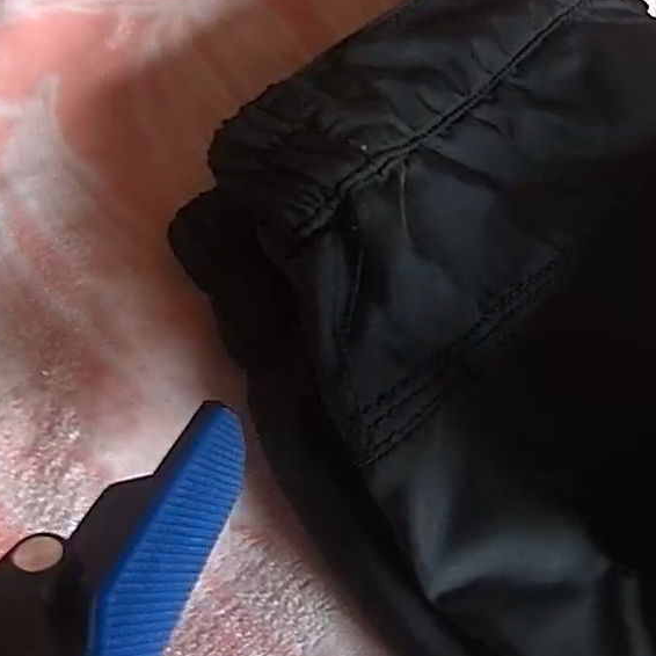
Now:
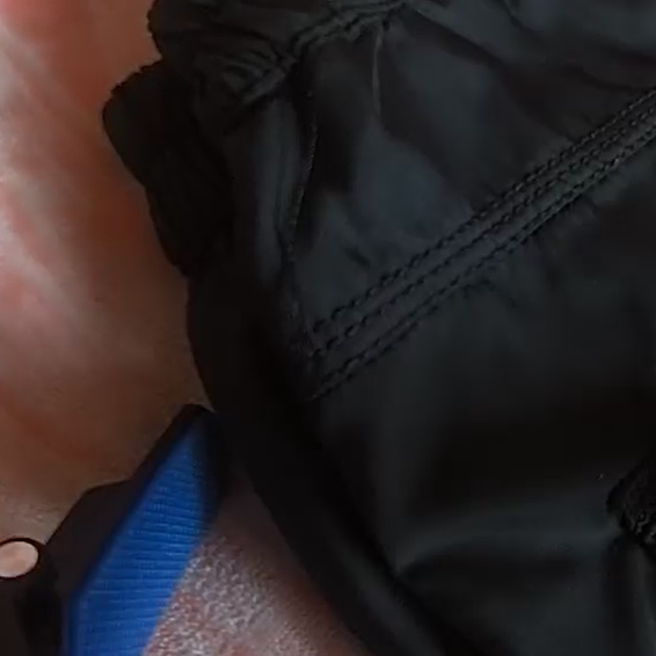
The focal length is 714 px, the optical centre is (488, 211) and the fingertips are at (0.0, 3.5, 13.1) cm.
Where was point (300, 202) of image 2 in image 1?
[351, 315]
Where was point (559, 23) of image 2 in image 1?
[547, 147]
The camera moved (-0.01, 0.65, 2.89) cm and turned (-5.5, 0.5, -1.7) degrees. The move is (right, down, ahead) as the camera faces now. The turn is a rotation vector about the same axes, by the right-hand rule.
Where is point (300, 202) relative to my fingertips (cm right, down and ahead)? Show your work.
Match in image 1: (351, 315)
Lens distortion: small
Corrected for the turn = (351, 315) rotated by (5.5, -0.5, 1.7) degrees = (344, 242)
Parallax in x = 344 - 300 = 44 px
Pixels from centre = 344 - 488 = -144 px
Depth = (focal length * move right - pixels from centre * move ahead) / parallax = (714 * (-0.01) - (-144) * 2.89) / 44 = (-7.14 - (-416.16)) / 44 = 409.02 / 44 = 9.3 cm
Right of the camera = (x - centre x) * depth / focal length = (300 - 488) * 9.3 / 714 = -2.4 cm
Down from the camera = (y - centre y) * depth / focal length = (202 - 211) * 9.3 / 714 = -0.1 cm
Offset = (right, down, depth) - fingertips = (-2.4, -0.1, 9.3) - (0.0, 3.5, 13.1) = (-2.4, -3.6, -3.8) cm
Between the fingers? no
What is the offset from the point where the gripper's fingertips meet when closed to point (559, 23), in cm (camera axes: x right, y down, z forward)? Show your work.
Match in image 1: (547, 147)
Lens distortion: small
Corrected for the turn = (547, 147) rotated by (5.5, -0.5, 1.7) degrees = (544, 79)
Parallax in y = 79 - 23 = 56 px
Pixels from centre = 79 - 211 = -132 px
Depth = (focal length * move down - pixels from centre * move ahead) / parallax = (714 * 0.65 - (-132) * 2.89) / 56 = (464.1 - (-381.48)) / 56 = 845.58 / 56 = 15.1 cm
Right of the camera = (x - centre x) * depth / focal length = (559 - 488) * 15.1 / 714 = 1.5 cm
Down from the camera = (y - centre y) * depth / focal length = (23 - 211) * 15.1 / 714 = -4.0 cm
Offset = (right, down, depth) - fingertips = (1.5, -4.0, 15.1) - (0.0, 3.5, 13.1) = (1.5, -7.5, 2.0) cm
Between the fingers? no
